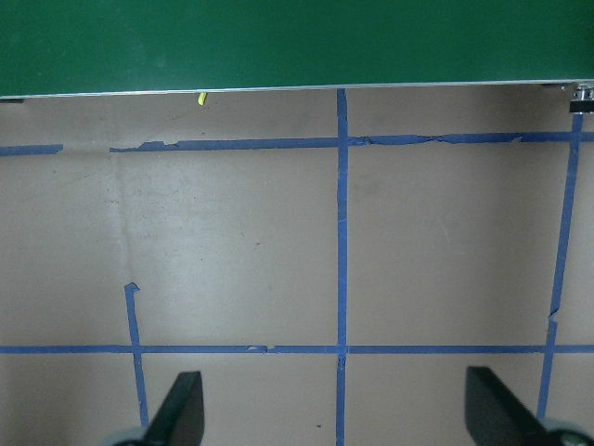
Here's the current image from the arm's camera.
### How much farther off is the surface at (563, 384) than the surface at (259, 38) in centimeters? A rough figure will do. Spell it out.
Fourteen centimetres.

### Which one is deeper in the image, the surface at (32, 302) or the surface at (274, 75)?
The surface at (32, 302).

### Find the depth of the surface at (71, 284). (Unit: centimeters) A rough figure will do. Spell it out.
Fifty centimetres.

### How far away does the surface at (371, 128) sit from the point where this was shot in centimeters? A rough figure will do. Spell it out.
Forty-five centimetres.

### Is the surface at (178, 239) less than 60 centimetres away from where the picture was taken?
Yes.

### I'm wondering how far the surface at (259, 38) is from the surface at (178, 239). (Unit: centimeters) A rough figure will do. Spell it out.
Twenty-four centimetres.

